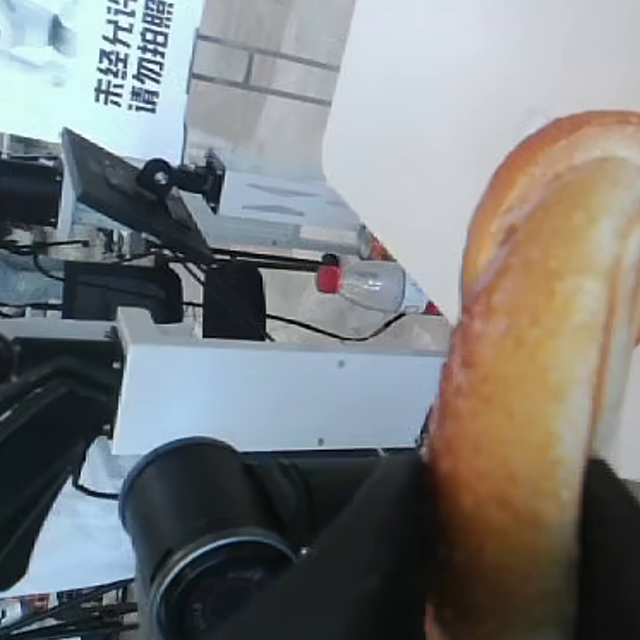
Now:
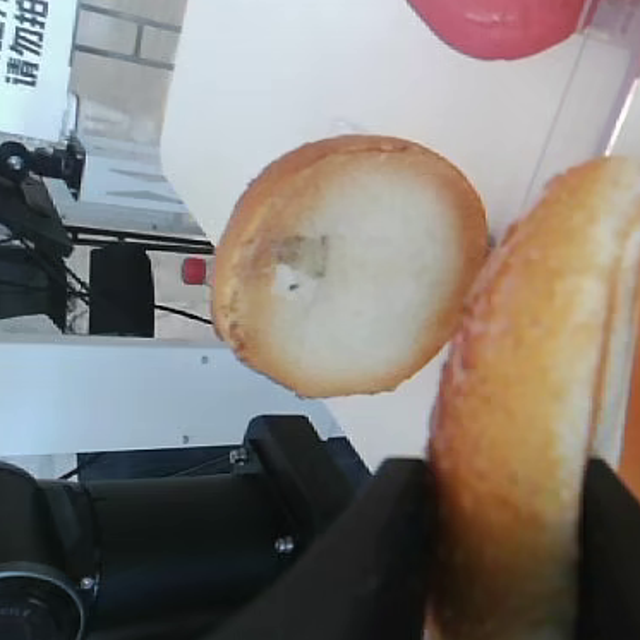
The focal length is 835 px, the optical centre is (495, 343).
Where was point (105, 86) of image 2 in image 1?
[215, 113]
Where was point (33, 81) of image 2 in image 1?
[153, 108]
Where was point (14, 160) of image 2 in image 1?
[160, 176]
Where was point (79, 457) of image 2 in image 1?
hidden
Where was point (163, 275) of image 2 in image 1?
[273, 290]
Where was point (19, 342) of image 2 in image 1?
[174, 344]
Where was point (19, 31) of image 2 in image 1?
[142, 61]
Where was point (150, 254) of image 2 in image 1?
[261, 271]
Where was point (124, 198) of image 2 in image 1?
[258, 211]
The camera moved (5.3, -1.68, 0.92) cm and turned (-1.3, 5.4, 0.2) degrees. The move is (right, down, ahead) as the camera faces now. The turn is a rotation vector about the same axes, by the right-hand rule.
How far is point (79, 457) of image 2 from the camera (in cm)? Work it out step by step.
In image 1: hidden, so can't triangulate
Depth ≈ 93.3 cm
